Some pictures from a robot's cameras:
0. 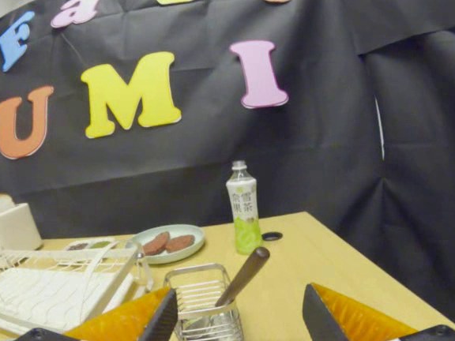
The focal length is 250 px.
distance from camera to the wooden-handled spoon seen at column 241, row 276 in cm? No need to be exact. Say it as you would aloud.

twenty centimetres

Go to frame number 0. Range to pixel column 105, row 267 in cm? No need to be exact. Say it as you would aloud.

forty-nine centimetres

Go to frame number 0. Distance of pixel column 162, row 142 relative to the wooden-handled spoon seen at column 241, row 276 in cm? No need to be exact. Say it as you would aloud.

seventy-two centimetres

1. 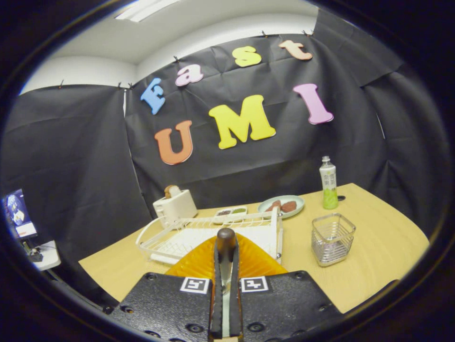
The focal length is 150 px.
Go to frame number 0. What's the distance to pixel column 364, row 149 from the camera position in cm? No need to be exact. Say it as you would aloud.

eighty-nine centimetres

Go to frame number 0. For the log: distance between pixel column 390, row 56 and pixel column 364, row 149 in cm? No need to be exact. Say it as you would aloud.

forty-four centimetres

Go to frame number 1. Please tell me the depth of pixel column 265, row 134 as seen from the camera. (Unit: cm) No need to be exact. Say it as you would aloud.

eighty-five centimetres

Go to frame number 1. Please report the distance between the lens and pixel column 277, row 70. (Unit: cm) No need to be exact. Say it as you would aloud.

seventy-six centimetres

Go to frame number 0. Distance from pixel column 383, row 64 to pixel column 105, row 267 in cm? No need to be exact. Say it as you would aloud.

one hundred thirteen centimetres

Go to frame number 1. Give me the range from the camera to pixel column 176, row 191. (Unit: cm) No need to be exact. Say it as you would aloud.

seventy-four centimetres

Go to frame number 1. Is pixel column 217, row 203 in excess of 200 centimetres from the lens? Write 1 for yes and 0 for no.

0

